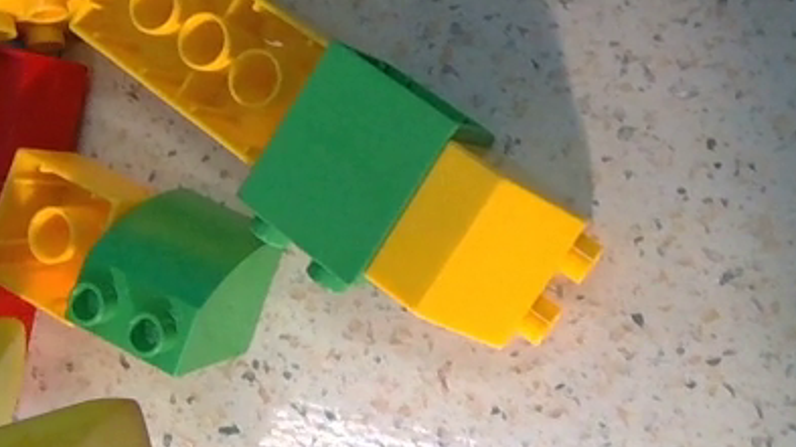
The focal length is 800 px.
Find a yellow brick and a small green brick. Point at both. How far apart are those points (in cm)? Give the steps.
Yellow brick: at (472, 257), depth ≈ 15.0 cm
Small green brick: at (365, 132), depth ≈ 15.4 cm
Offset in the image plane ≈ 3.2 cm
Depth offset = 15.4 - 15.0 = 0.4 cm
Total distance = sqrt(offset in the image plane^2 + depth offset^2) = sqrt(3.2^2 + 0.4^2) = 3.2 cm
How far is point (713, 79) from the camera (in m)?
0.17
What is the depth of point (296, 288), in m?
0.19
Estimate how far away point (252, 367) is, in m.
0.19
